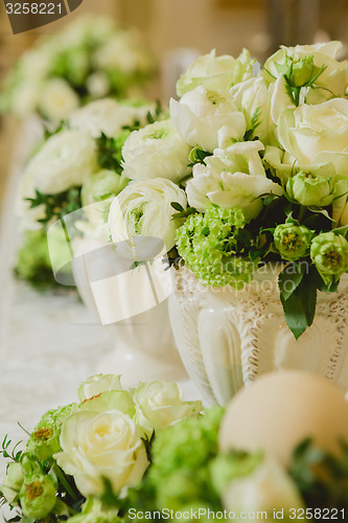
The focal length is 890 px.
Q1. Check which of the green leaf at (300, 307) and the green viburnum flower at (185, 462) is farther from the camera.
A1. green leaf

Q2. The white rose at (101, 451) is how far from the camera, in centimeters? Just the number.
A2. 62.6

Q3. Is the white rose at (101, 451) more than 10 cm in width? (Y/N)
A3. N.

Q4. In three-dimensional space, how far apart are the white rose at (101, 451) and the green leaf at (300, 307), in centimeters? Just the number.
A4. 19.9

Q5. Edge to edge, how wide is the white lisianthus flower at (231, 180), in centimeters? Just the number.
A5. 6.2

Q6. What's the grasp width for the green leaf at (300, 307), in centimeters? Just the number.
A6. 2.7

